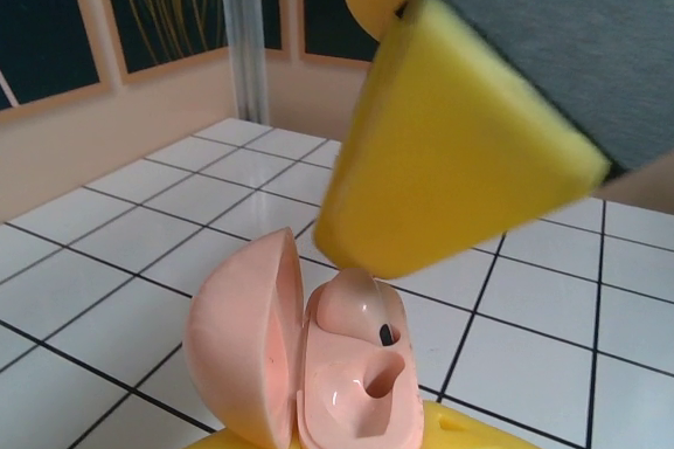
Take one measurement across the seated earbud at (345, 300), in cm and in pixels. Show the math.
True size ≈ 1.3 cm
Edges: (321, 294), (387, 312)
Size in pixels = √((387 - 321)² + (312 - 294)²) = 68 px
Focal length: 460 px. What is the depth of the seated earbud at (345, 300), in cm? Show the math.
Depth = focal length · true size / size in pixels = 460 · 1.3 / 68 = 8.8 cm
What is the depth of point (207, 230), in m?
0.505
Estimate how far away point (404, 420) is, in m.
0.072
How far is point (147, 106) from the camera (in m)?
0.639
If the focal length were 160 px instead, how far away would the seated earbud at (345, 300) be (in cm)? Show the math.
Depth = focal length · true size / size in pixels = 160 · 1.3 / 68 = 3.1 cm
